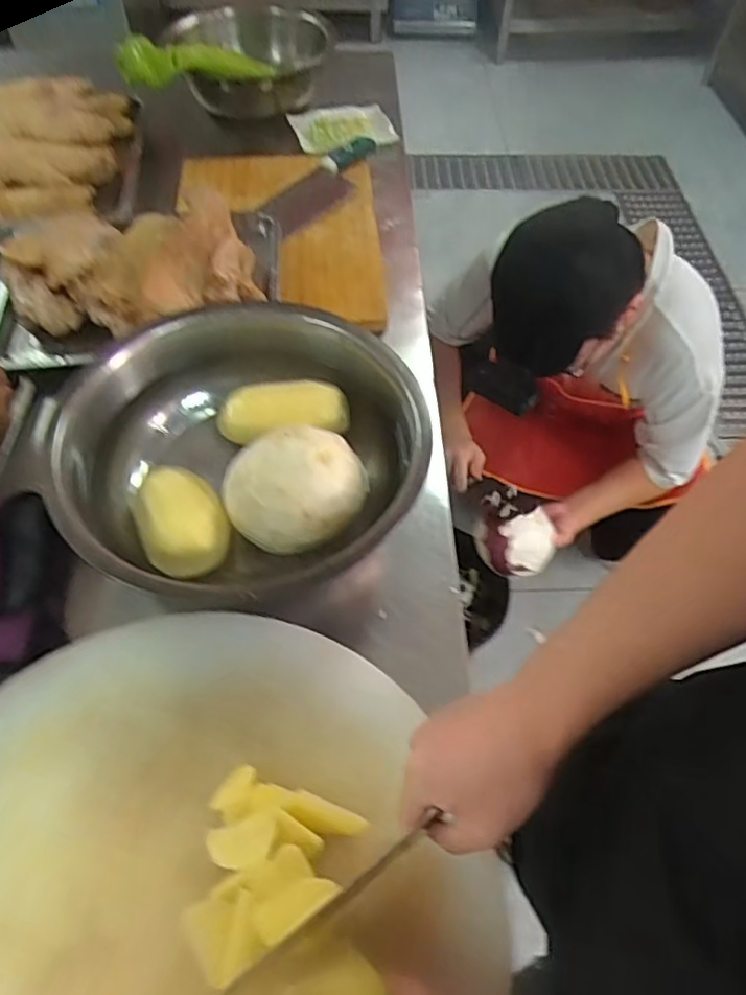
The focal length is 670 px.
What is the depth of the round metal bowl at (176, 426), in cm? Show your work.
Endpoints: (50, 455), (431, 455)
Physical size ≈ 37.5 cm
Size in pixels = 431 - 50 = 381 px
Depth = focal length · physical size / size in pixels = 670 · 37.5 / 381 = 65.9 cm
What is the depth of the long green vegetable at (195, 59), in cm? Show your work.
Endpoints: (115, 55), (273, 77)
Physical size ≈ 24.3 cm
Size in pixels = √((273 - 115)² + (77 - 55)²) = 160 px
Depth = focal length · physical size / size in pixels = 670 · 24.3 / 160 = 101.8 cm
